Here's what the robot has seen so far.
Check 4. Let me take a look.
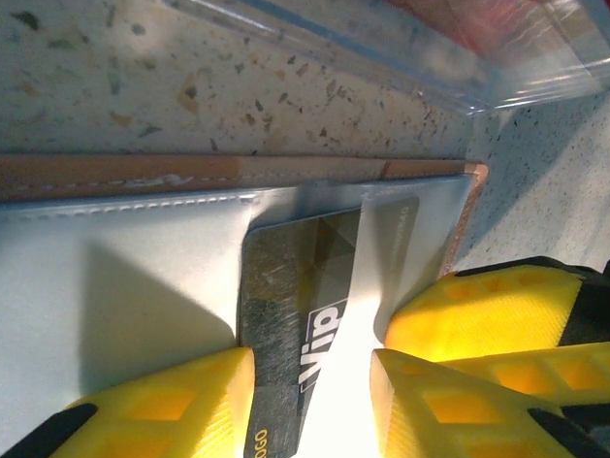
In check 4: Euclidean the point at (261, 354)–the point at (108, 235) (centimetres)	4.9
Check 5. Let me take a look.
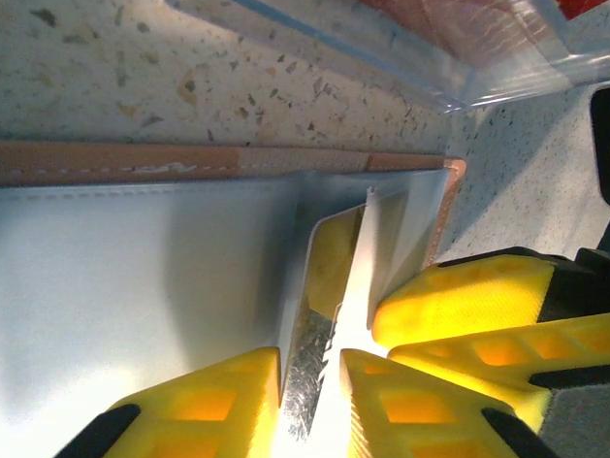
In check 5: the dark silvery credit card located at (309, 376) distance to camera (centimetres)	11.4
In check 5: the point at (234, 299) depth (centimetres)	9.2
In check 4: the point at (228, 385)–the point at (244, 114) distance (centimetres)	5.1
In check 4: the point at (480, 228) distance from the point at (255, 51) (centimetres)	13.6
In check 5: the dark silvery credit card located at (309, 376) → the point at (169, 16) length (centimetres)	9.9
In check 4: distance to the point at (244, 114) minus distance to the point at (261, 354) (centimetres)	-2.2
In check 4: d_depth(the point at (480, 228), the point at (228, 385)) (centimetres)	9.7
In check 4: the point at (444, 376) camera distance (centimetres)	7.3
